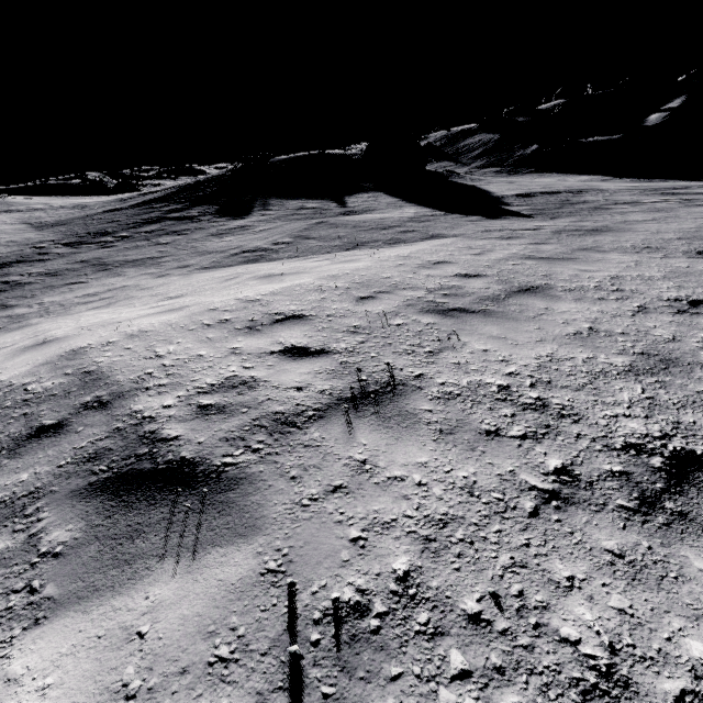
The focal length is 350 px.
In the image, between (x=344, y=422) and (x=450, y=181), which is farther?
(x=450, y=181)

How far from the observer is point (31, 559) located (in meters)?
1.97

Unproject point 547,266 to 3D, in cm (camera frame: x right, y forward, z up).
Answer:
(402, 720, 174)

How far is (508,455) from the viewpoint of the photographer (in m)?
2.46

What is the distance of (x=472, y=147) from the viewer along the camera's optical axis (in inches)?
2729

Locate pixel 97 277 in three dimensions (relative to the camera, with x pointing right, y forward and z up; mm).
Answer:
(-8941, 12359, 2607)

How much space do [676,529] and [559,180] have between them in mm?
53295

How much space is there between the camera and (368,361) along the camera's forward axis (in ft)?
12.2

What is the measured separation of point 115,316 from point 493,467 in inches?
253

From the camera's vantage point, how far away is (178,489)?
6.80 feet

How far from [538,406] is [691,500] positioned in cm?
107

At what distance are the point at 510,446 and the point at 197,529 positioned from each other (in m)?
2.12

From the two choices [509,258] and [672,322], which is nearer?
[672,322]

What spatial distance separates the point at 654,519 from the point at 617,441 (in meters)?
0.71

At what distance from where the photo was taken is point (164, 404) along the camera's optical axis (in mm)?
2994

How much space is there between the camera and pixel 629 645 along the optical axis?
4.82 ft

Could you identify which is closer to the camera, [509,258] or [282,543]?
[282,543]

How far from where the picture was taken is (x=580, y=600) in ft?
5.32

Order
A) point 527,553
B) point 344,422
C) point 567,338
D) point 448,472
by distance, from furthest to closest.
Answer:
point 567,338 → point 344,422 → point 448,472 → point 527,553

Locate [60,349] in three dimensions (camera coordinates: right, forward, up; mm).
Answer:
(-3397, 4109, 19)

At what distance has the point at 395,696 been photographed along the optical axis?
1329 millimetres

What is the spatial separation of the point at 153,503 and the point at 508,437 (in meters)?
2.46

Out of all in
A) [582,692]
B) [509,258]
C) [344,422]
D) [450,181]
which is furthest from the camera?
[450,181]
